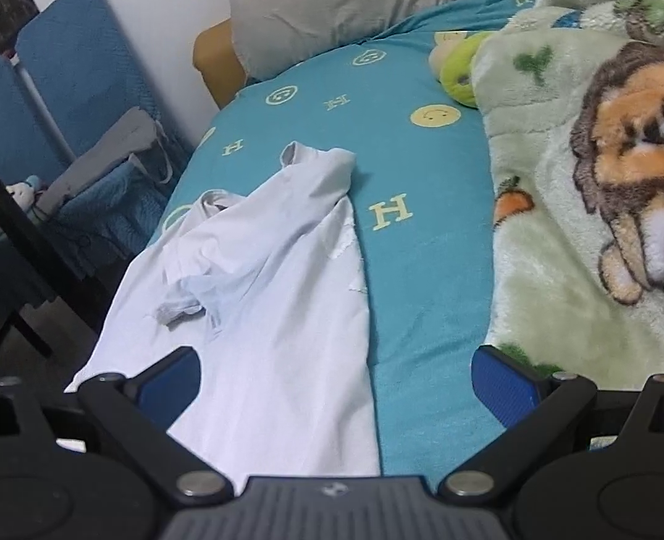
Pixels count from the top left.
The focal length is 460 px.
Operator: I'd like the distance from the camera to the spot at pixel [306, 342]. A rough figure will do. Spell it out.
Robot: thirty-five centimetres
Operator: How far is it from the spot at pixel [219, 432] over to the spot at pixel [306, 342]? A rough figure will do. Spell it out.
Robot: ten centimetres
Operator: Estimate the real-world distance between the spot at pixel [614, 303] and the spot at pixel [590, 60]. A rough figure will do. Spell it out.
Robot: eighteen centimetres
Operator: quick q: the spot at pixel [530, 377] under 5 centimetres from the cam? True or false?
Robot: false
